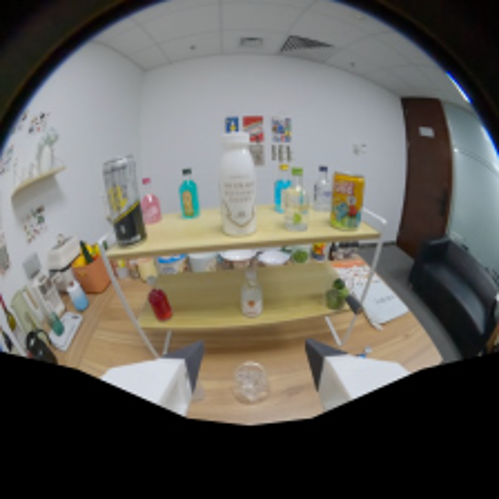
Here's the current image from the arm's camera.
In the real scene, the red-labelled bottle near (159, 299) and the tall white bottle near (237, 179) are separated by 0.26 m, point to point.
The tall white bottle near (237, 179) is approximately 0.05 m in width.
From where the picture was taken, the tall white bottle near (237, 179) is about 0.25 m away.
